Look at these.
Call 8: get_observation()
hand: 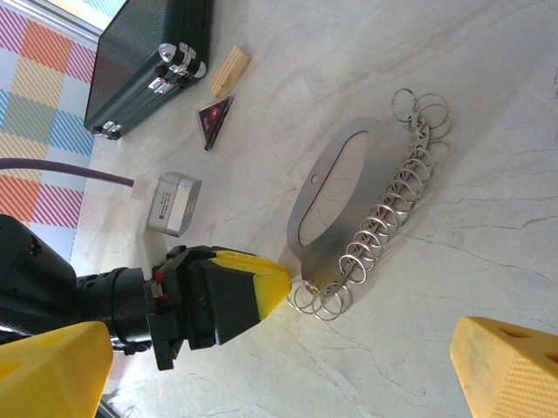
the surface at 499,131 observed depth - 0.20 metres
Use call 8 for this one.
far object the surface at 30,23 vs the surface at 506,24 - the surface at 30,23
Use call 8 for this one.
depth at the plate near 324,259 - 0.27 metres
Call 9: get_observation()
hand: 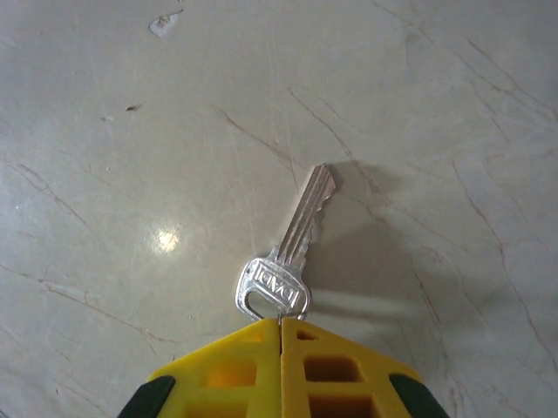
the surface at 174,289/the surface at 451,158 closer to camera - the surface at 451,158
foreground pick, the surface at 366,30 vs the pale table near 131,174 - the surface at 366,30
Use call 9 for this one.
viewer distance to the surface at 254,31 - 0.10 metres
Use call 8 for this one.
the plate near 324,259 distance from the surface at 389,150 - 0.10 metres
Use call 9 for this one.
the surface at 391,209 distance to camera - 0.10 metres
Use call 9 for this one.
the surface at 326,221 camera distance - 0.10 metres
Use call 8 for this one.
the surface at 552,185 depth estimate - 0.18 metres
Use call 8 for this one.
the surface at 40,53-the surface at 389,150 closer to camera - the surface at 389,150
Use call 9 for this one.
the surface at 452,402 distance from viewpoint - 0.11 metres
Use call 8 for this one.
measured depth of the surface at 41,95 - 0.76 metres
